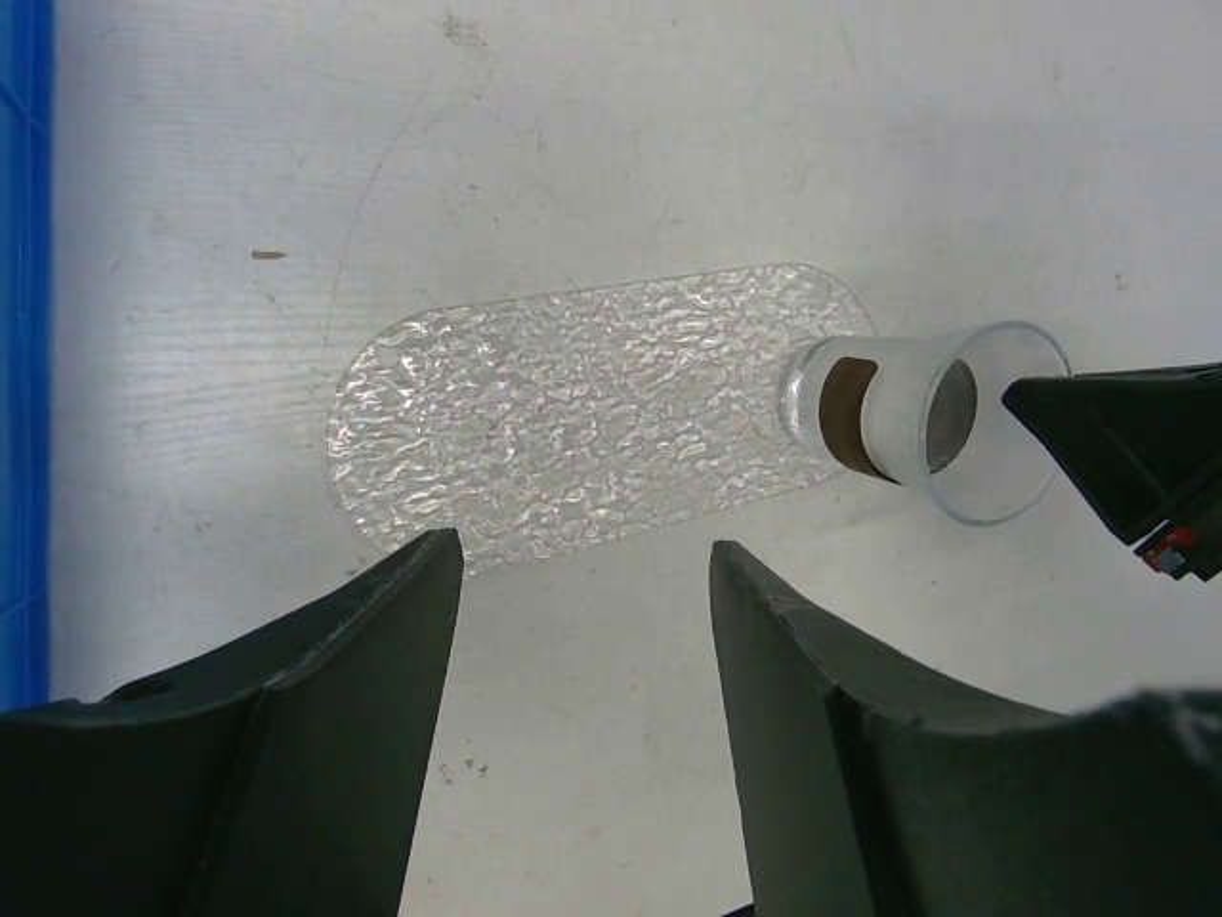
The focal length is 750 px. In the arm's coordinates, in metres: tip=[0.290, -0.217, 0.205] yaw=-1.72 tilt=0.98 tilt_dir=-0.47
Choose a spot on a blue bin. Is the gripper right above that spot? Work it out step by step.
Blue bin: pixel (31, 660)
Where the gripper would land: (416, 513)
Gap right in the picture ≈ -0.133 m
Gap up in the picture ≈ -0.049 m
Picture right, in the arm's axes = (cos(yaw), sin(yaw)) = (cos(-1.72), sin(-1.72)) = (-0.149, -0.989)
Picture up, in the arm's axes = (-sin(yaw), cos(yaw)) = (0.989, -0.149)
Move = gap right × picture right + gap up × picture up = -0.133 × (-0.149, -0.989) + (-0.049) × (0.989, -0.149) = (-0.029, 0.139) m
Goal = tip + move = (0.290, -0.217) + (-0.029, 0.139) = (0.261, -0.078) m
Length of the move = √((-0.029)² + 0.139²) = 0.142 m
Lined up (within 0.02 m)? 0.142 ≥ 0.02, so no
